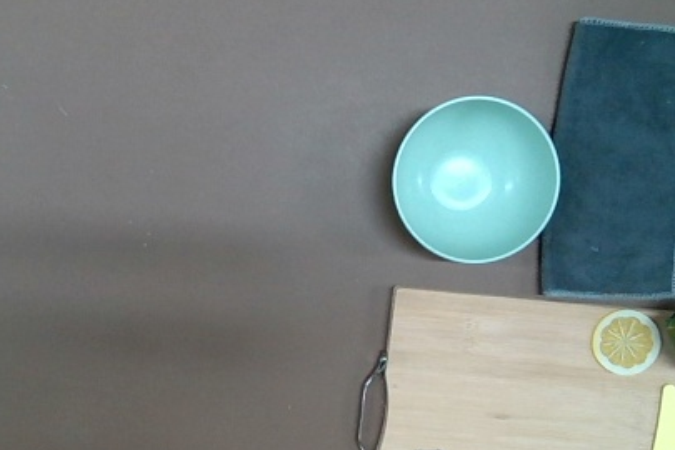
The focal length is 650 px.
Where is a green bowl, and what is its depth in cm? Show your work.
Pixel: (475, 170)
Edge pixels: (392, 179), (559, 179)
Apparent span = 559 - 392 = 167 px
True span ≈ 13.3 cm
Depth = focal length · true span / apparent span = 650 · 13.3 / 167 = 51.8 cm
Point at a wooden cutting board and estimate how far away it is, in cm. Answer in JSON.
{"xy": [499, 387], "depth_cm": 56.9}
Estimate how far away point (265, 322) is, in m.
0.581
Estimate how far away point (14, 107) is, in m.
0.572
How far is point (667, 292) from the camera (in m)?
0.565
